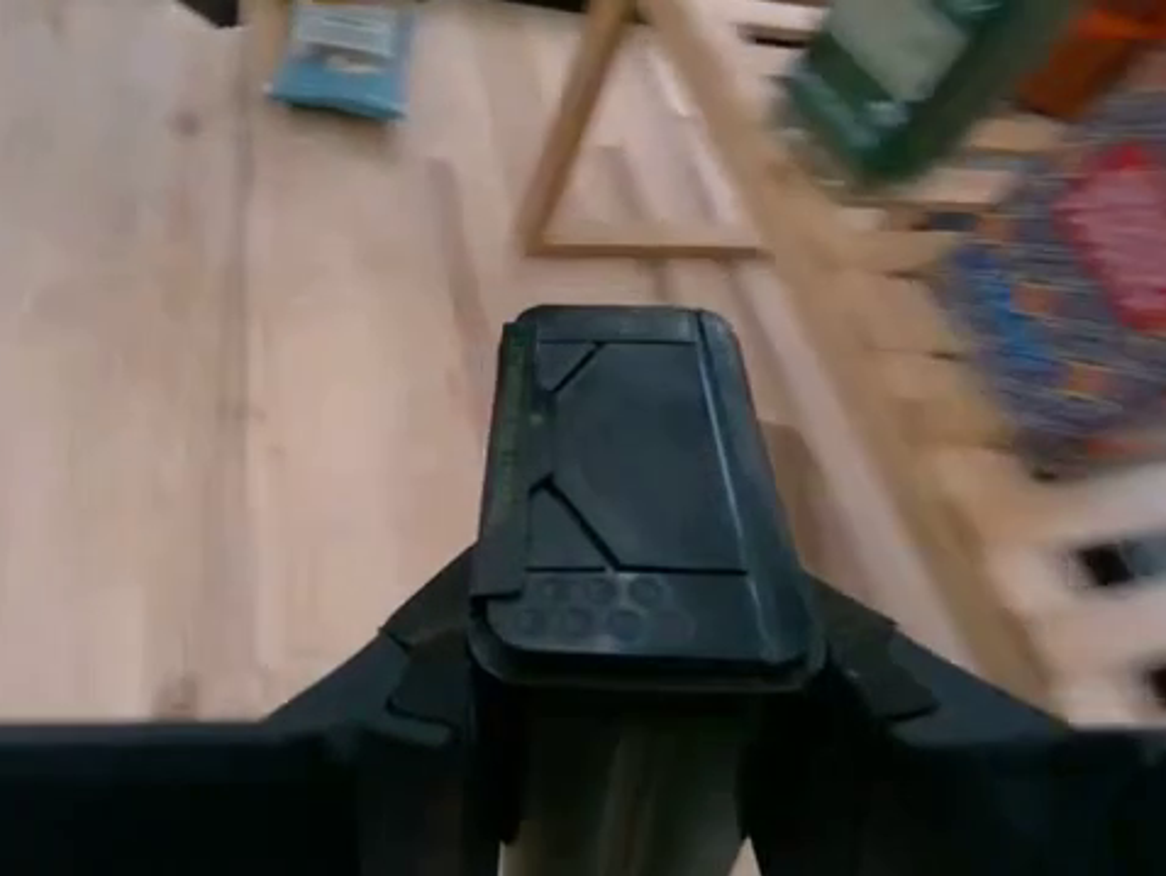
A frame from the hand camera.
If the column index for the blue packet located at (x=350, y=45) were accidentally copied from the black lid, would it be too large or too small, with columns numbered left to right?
too large

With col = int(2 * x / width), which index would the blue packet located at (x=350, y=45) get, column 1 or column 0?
column 0

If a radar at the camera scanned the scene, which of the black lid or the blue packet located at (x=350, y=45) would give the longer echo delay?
the blue packet

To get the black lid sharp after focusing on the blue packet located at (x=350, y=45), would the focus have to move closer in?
yes

